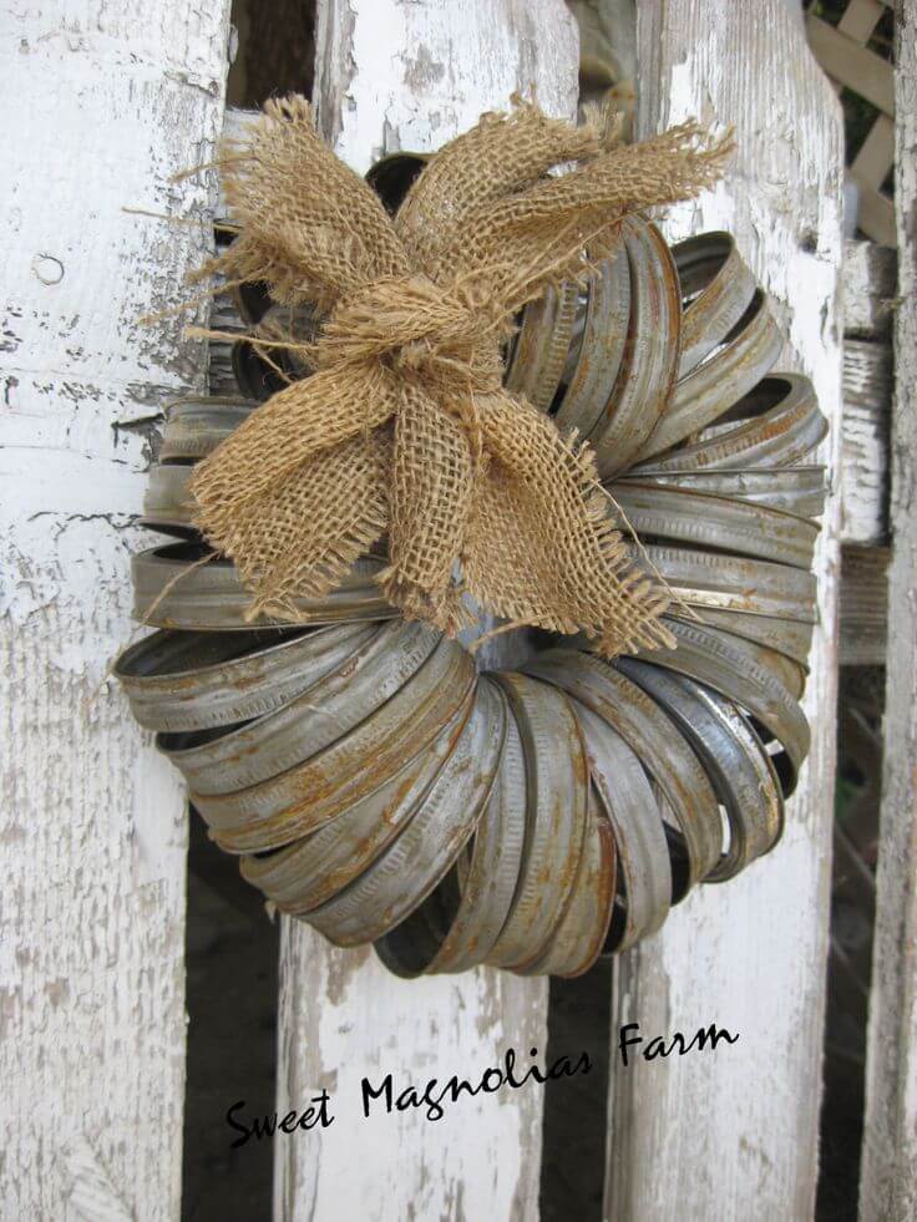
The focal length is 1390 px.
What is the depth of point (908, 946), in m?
0.495
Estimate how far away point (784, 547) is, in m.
0.387
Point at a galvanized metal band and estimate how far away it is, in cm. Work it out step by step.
Position in the image: (545, 819)
Edge pixels: (532, 961), (550, 686)
Span in pixels = √((550 - 532)² + (961 - 686)²) = 276 px
Physical span ≈ 7.2 cm
Distance = focal length · physical span / span in pixels = 1390 · 7.2 / 276 = 36.3 cm
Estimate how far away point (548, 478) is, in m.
0.342
